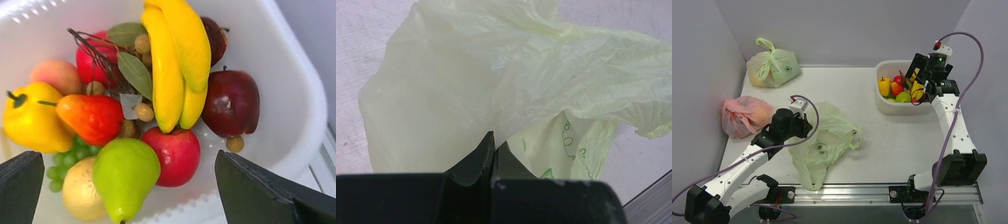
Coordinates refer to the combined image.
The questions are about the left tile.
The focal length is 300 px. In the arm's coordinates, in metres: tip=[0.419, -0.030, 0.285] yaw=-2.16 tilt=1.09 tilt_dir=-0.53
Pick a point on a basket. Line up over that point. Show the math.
Basket: at (180, 208)
Where the gripper would land: (145, 169)
Offset right in the picture ≈ 0.033 m
Offset up in the picture ≈ -0.035 m
Picture right, in the arm's axes = (cos(yaw), sin(yaw)) = (cos(-2.16), sin(-2.16)) = (-0.556, -0.831)
Picture up, in the arm's axes = (-sin(yaw), cos(yaw)) = (0.831, -0.556)
Move = offset right × picture right + offset up × picture up = 0.033 × (-0.556, -0.831) + (-0.035) × (0.831, -0.556) = (-0.047, -0.008) m
Target = tip + move = (0.419, -0.030) + (-0.047, -0.008) = (0.372, -0.038) m
Distance to move = √((-0.047)² + (-0.008)²) = 0.048 m
Lined up before moving (within 0.02 m)? 0.048 ≥ 0.02, so no
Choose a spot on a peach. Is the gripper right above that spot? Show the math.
Peach: at (58, 74)
Where the gripper would land: (145, 169)
Offset right in the picture ≈ -0.115 m
Offset up in the picture ≈ 0.125 m
Picture right, in the arm's axes = (cos(yaw), sin(yaw)) = (cos(-2.16), sin(-2.16)) = (-0.556, -0.831)
Picture up, in the arm's axes = (-sin(yaw), cos(yaw)) = (0.831, -0.556)
Move = offset right × picture right + offset up × picture up = -0.115 × (-0.556, -0.831) + 0.125 × (0.831, -0.556) = (0.168, 0.026) m
Target = tip + move = (0.419, -0.030) + (0.168, 0.026) = (0.587, -0.004) m
Distance to move = √(0.168² + 0.026²) = 0.170 m
Lined up (within 0.02 m)? 0.170 ≥ 0.02, so no
